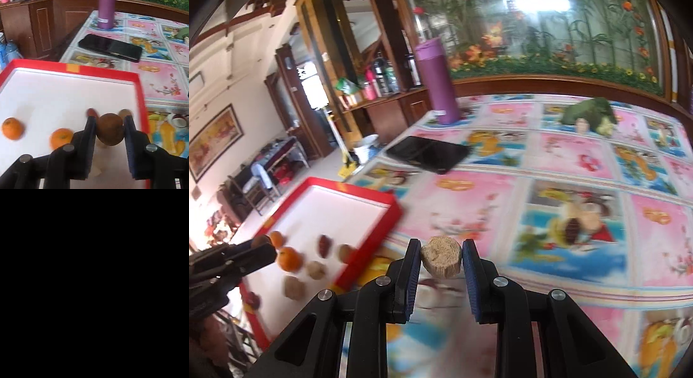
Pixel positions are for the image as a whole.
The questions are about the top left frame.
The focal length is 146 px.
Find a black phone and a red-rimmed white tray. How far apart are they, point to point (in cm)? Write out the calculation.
Black phone: pixel (110, 47), depth ≈ 37.9 cm
Red-rimmed white tray: pixel (73, 68), depth ≈ 27.0 cm
Gap in the image plane ≈ 9.7 cm
Depth gap = 37.9 − 27.0 = 10.9 cm
Distance = √(gap in the image plane² + depth gap²) = √(9.7² + 10.9²) = 14.6 cm
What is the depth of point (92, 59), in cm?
35.4
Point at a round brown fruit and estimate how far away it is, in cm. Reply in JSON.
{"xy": [111, 129], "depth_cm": 11.5}
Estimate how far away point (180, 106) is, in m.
0.260
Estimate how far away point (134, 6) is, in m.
1.178
